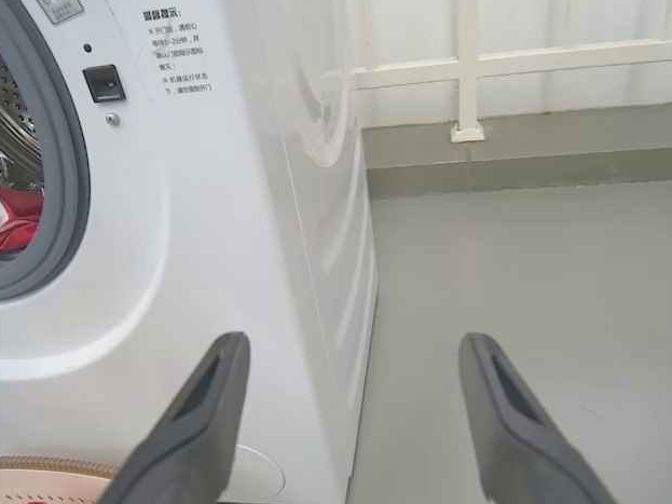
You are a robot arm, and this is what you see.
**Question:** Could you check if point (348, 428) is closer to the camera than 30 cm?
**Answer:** No.

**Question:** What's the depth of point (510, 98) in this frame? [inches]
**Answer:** Close to 53.3 in.

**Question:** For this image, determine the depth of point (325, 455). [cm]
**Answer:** I'd say 49.7 cm.

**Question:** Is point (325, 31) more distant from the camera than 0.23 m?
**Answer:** Yes.

